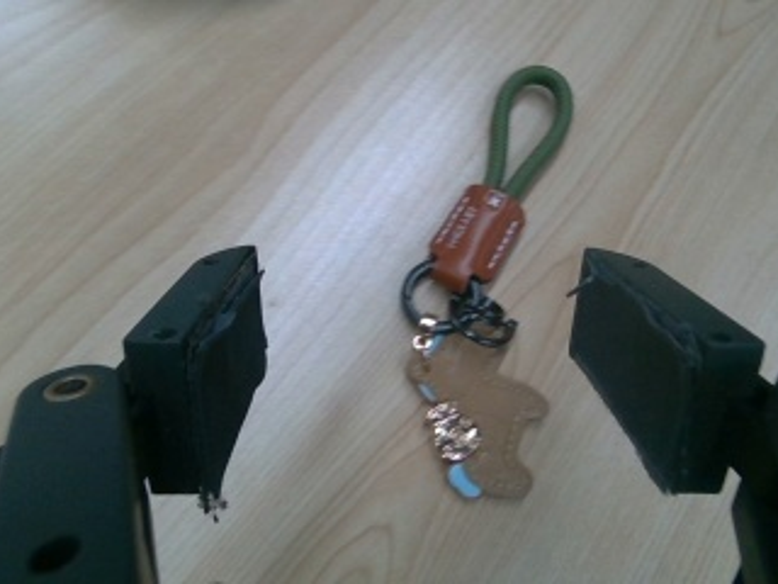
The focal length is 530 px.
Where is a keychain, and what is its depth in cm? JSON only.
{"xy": [485, 405], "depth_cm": 17.9}
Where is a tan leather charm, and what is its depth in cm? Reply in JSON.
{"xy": [477, 237], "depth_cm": 18.7}
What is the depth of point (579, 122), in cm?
22.1
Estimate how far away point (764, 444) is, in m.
0.070
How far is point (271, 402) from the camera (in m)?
0.176
